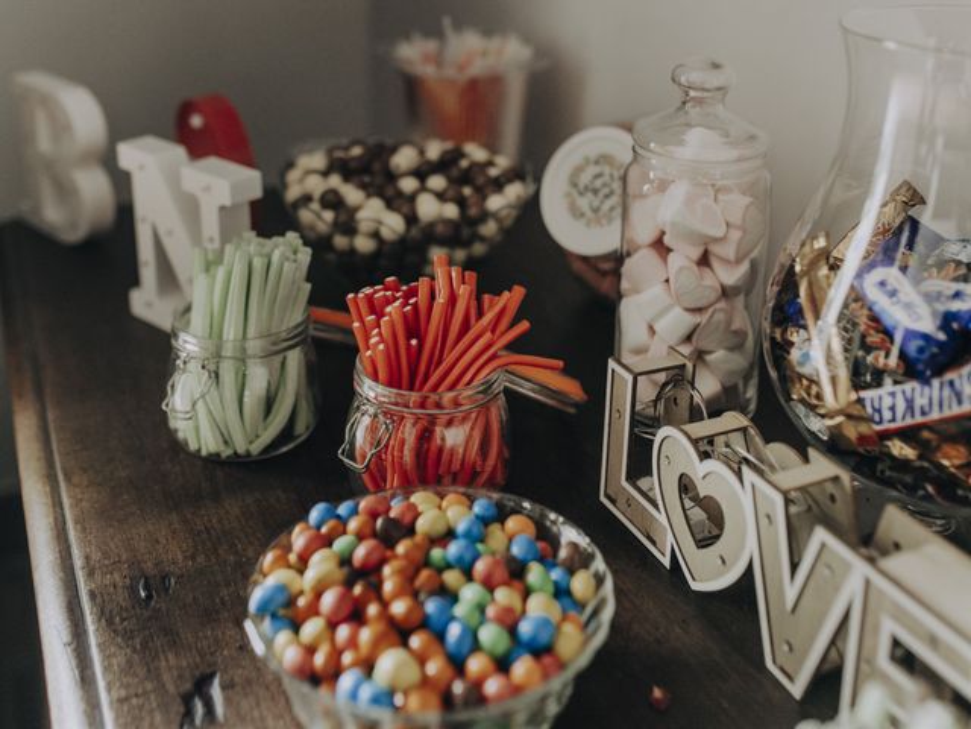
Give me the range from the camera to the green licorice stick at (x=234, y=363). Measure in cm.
109.0 cm.

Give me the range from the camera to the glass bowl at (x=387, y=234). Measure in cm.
128.5 cm.

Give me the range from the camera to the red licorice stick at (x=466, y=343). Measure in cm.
101.5 cm.

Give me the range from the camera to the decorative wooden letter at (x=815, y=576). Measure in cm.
87.1 cm.

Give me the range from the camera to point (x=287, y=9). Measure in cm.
177.0 cm.

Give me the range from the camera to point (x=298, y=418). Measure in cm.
111.7 cm.

